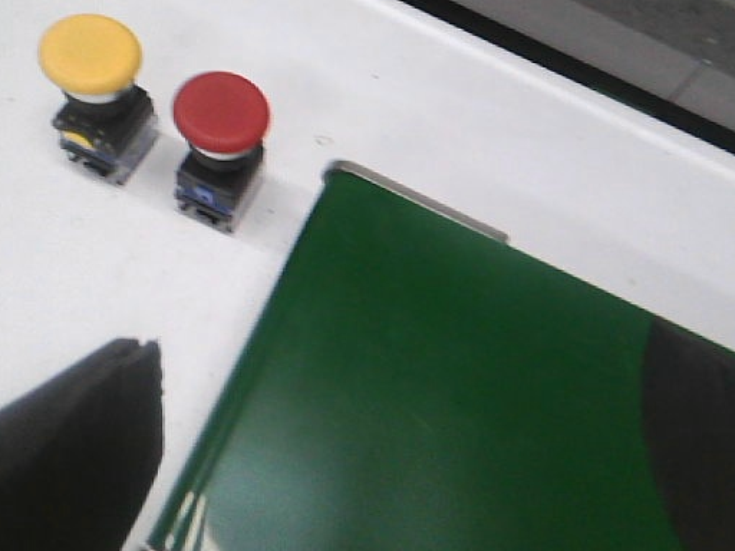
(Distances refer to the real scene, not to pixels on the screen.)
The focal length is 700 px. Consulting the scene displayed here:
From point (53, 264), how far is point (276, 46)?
0.544ft

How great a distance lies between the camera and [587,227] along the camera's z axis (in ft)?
1.260

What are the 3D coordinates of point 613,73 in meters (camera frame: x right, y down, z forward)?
(0.152, -0.124, 0.422)

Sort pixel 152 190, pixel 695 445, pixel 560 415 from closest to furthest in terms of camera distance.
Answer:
1. pixel 695 445
2. pixel 560 415
3. pixel 152 190

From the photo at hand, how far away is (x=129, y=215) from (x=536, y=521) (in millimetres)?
223

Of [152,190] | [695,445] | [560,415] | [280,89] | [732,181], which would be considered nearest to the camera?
[695,445]

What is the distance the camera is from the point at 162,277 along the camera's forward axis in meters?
0.329

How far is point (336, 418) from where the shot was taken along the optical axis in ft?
0.833

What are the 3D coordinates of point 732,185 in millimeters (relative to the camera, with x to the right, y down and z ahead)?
(222, -54, 417)

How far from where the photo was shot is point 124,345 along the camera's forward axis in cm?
9.9

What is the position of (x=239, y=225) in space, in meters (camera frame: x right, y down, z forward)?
(-0.063, -0.024, 0.347)

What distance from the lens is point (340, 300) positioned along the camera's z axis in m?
0.270

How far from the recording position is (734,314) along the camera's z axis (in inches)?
15.00

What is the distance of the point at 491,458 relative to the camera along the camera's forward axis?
0.848 ft

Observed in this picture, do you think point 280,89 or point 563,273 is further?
point 280,89

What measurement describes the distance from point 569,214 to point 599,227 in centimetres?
1.8

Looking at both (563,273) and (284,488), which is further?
(563,273)

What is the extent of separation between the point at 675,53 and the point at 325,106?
0.198 metres

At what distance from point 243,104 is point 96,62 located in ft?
0.192

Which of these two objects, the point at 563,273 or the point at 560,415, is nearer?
the point at 560,415

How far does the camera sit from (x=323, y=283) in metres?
0.271

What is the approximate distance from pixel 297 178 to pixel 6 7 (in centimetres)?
17.4

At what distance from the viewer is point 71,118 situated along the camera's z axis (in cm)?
30.9
